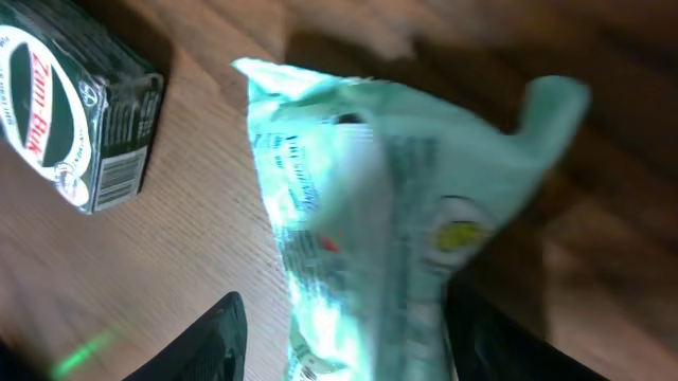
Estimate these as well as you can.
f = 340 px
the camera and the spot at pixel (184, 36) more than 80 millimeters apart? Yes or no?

yes

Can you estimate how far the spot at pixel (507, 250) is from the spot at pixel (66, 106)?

148 millimeters

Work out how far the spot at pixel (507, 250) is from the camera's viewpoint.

93 millimeters

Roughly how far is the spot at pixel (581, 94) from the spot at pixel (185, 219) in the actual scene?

144 millimeters

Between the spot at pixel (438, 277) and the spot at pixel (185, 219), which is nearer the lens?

the spot at pixel (438, 277)

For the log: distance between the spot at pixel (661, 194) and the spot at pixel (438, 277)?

52 millimeters

